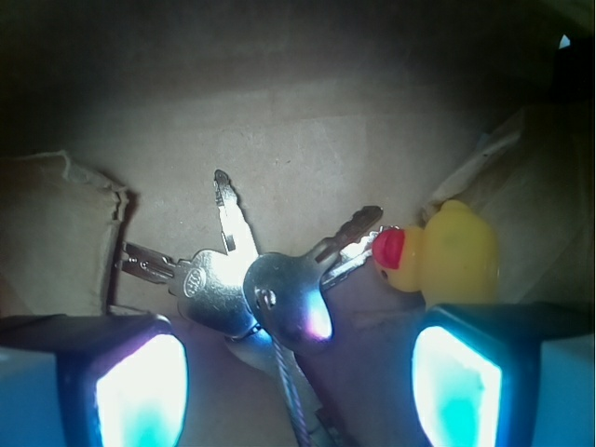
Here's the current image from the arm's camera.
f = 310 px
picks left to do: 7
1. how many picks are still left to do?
7 picks
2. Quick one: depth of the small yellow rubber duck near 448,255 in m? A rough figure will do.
0.07
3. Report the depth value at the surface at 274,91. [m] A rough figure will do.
0.10
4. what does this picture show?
a bunch of silver keys and a yellow rubber duck with a red beak lie on a brown cardboard-like surface, with the gripper's fingers in front.
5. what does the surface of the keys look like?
shiny and metallic
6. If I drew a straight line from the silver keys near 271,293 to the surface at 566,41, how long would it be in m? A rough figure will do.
0.12
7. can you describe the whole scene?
it's a dim view onto a brown surface that looks like cardboard, with a bunch of silver keys in the middle and a yellow rubber duck lying to the right. two gripper fingers with bright cyan, glowing faces stick in from the bottom left and bottom right. there are cardboard-like flaps on both sides.
